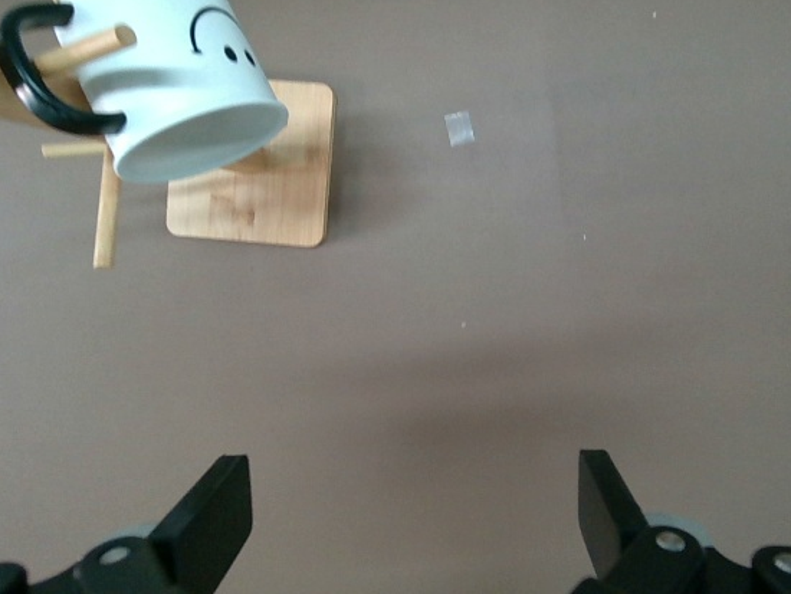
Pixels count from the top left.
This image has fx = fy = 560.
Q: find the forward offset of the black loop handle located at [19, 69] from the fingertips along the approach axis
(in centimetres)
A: 7.5 cm
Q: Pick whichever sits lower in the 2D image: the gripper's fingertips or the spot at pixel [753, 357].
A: the gripper's fingertips
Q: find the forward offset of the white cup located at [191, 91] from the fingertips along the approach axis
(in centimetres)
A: 9.9 cm
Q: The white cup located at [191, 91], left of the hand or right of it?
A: left
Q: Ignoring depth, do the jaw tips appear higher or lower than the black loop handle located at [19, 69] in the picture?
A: lower
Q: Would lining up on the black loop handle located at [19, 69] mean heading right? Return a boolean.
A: false
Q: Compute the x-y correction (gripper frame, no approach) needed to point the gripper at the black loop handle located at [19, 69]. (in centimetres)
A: 16.8 cm to the left, 13.2 cm up
